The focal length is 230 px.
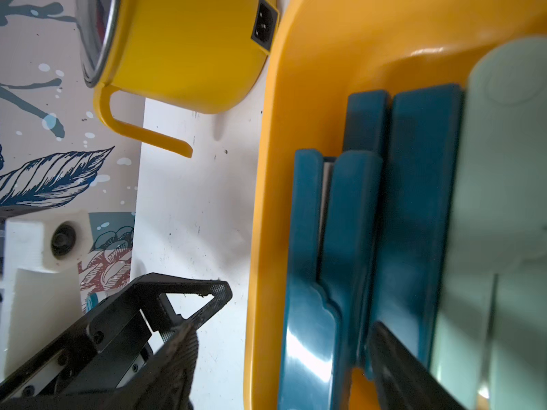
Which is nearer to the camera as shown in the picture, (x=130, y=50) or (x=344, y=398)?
(x=344, y=398)

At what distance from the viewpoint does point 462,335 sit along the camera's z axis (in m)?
0.09

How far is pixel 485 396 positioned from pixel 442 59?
5.74 inches

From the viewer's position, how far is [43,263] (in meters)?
0.13

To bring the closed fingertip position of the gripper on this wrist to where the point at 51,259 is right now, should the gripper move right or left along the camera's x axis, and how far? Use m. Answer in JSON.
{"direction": "left", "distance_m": 0.129}

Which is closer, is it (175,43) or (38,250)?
(38,250)

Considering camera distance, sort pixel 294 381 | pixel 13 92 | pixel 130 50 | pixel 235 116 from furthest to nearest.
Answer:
pixel 13 92 > pixel 235 116 > pixel 130 50 > pixel 294 381

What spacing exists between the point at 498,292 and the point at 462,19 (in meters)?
0.12

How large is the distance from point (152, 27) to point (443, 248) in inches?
8.17

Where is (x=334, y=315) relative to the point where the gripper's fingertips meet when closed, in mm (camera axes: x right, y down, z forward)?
(23, -4, 5)

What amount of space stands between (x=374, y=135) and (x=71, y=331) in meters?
0.22

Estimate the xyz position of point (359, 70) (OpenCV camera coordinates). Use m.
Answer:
(0.051, -0.075, 0.134)

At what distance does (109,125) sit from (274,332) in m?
0.21

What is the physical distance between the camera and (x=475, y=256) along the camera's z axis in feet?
0.29

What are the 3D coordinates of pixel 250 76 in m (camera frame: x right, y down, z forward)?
(-0.022, -0.114, 0.217)

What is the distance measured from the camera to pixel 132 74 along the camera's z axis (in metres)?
0.18

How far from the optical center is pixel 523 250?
0.261 feet

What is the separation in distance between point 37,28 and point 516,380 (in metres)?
0.69

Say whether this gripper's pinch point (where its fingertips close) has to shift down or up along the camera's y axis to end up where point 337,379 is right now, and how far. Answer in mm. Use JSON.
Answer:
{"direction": "down", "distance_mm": 22}

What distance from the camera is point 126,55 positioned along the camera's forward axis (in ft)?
0.53

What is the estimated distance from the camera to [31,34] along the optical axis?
1.332 feet

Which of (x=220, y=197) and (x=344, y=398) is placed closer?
(x=344, y=398)

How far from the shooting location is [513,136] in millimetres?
82

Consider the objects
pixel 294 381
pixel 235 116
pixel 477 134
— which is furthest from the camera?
pixel 235 116

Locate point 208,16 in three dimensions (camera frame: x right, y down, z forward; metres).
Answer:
(-0.047, -0.127, 0.167)

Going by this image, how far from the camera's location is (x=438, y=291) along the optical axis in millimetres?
100

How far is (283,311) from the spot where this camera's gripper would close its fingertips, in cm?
3.0
